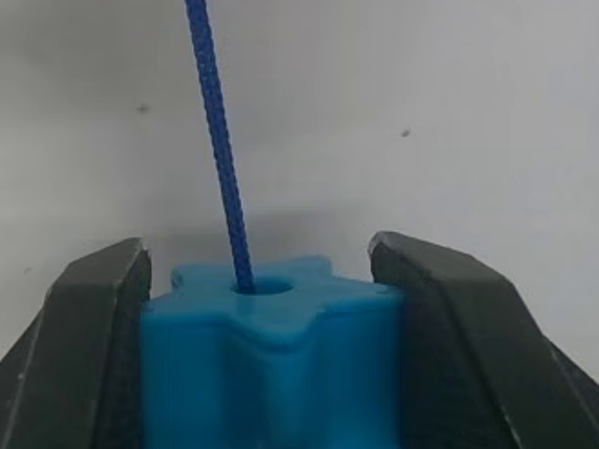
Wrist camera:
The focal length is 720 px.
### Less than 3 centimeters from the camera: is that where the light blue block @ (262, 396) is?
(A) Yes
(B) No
B

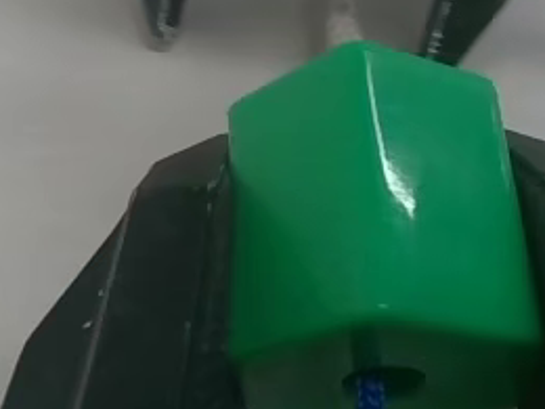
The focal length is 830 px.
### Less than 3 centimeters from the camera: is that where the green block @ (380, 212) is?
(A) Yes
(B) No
B

